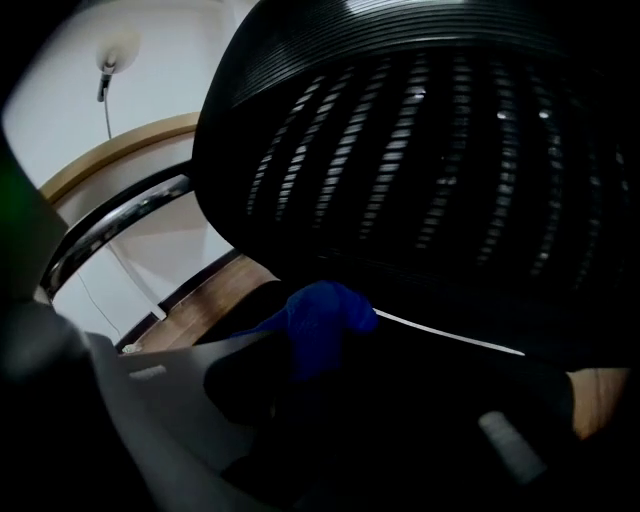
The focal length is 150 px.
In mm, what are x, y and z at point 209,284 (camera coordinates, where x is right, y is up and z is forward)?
(-843, -246, 1031)

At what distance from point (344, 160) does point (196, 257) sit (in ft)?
4.400

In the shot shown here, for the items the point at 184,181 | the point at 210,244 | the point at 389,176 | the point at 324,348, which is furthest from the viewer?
the point at 210,244

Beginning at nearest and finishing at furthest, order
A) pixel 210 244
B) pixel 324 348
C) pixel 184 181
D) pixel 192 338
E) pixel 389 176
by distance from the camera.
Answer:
pixel 389 176 < pixel 324 348 < pixel 184 181 < pixel 192 338 < pixel 210 244

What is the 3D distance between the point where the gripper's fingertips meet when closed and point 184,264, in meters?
1.294

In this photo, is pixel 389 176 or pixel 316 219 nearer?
pixel 389 176

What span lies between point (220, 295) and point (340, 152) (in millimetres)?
1141

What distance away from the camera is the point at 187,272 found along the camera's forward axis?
0.956 meters

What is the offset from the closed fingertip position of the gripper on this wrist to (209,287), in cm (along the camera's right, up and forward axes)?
(-81.6, -21.0, 89.7)

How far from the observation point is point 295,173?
8.4 centimetres

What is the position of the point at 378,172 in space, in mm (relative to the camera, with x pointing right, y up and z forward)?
(29, 37, 62)

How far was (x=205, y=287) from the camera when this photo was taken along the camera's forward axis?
1009mm

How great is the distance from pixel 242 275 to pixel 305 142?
45.44 inches

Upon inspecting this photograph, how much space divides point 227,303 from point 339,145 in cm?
105.0

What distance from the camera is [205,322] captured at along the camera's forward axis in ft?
2.445

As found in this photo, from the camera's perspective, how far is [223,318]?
0.660 feet

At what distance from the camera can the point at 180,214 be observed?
849 mm

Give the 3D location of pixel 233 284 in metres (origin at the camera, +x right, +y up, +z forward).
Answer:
(-0.597, -0.224, 0.993)

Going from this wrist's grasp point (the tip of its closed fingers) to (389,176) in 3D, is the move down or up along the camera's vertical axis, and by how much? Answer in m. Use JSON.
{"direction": "up", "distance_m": 0.088}

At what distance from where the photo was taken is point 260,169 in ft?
0.306

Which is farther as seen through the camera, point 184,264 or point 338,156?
point 184,264

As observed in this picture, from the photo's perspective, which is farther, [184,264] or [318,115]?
[184,264]

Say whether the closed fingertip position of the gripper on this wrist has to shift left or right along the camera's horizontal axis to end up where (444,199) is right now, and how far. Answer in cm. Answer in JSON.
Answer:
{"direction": "right", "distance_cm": 6.1}

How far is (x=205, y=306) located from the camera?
85.3 cm

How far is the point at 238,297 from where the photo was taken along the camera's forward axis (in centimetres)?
88.4

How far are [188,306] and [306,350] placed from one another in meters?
1.251

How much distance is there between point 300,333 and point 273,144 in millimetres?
117
